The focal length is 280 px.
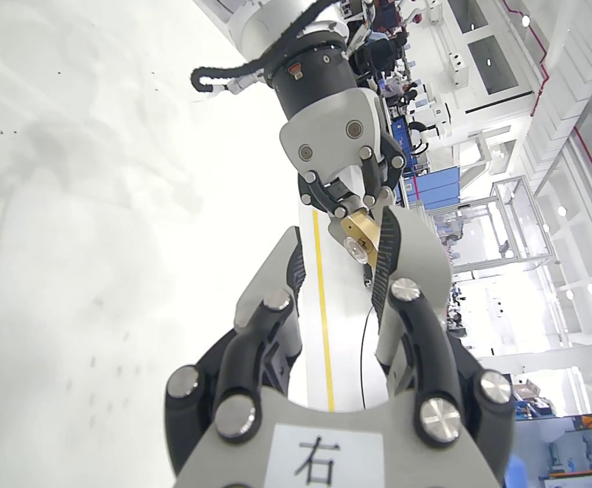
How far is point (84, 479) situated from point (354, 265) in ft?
9.66

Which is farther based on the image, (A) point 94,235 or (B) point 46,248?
(A) point 94,235

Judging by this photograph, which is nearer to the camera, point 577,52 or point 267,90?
point 267,90

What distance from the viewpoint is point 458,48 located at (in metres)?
5.81

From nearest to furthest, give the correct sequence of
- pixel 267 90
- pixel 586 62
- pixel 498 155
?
pixel 267 90
pixel 586 62
pixel 498 155

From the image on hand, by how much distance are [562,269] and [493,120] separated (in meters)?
4.05

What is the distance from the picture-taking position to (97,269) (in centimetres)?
25.8

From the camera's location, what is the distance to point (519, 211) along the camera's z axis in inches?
108.35

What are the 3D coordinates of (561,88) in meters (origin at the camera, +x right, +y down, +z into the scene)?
(4.842, -2.844, 4.089)

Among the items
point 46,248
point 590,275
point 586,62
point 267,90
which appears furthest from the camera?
point 590,275

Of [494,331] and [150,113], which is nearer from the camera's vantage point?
[150,113]

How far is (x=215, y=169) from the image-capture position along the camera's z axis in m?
0.41

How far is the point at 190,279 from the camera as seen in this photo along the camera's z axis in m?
0.34

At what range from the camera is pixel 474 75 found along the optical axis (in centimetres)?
577.2

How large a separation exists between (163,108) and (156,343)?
0.28 m

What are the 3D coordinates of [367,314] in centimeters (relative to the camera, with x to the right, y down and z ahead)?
(81.8, 79.8, 306.8)

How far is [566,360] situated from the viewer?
4981 millimetres

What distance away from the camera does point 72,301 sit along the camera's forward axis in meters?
0.24

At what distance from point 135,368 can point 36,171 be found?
192mm

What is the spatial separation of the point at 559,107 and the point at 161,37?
6.88 meters

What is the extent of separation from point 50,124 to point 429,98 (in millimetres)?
4867

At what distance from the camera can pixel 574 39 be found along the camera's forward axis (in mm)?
3396

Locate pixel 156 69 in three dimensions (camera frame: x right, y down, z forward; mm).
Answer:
(-182, -226, 351)
